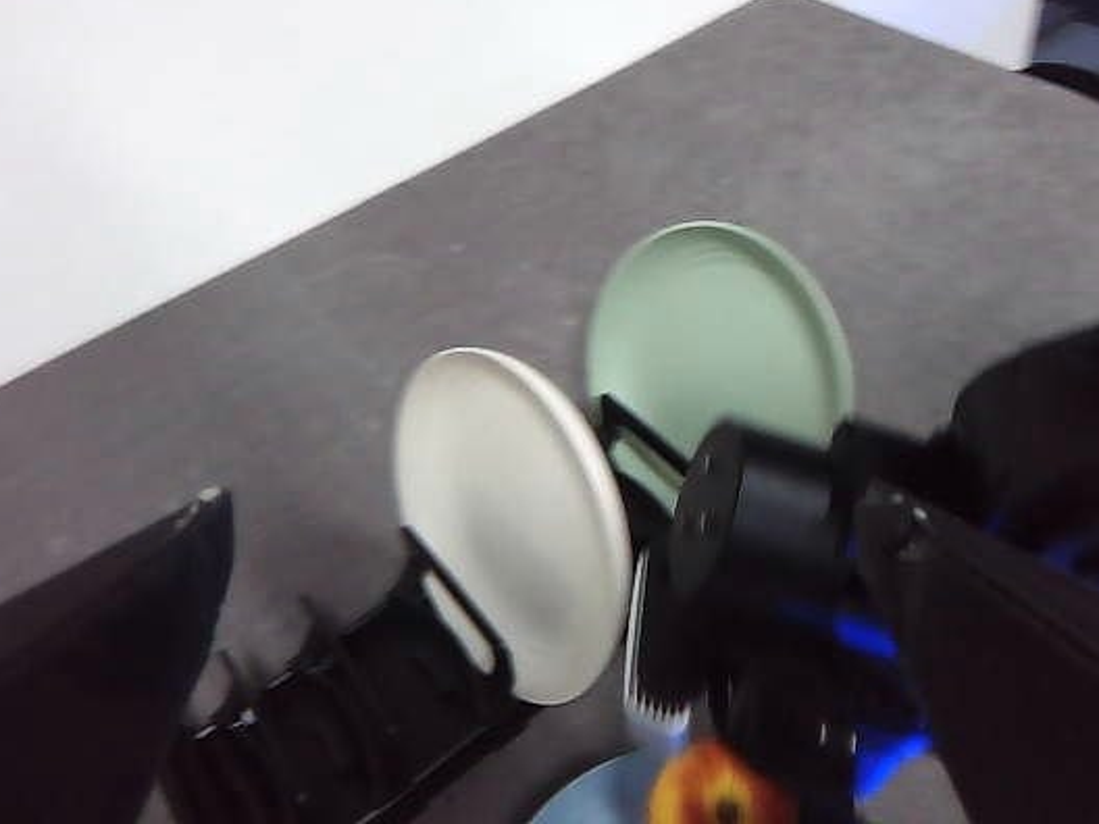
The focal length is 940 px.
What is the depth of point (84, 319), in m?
0.836
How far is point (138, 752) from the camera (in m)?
0.106
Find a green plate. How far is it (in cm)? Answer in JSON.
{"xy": [723, 336], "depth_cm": 61.4}
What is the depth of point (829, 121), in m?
0.980
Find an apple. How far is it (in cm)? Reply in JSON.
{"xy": [708, 787], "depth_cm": 34.6}
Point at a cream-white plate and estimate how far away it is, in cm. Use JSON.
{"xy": [510, 525], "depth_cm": 55.6}
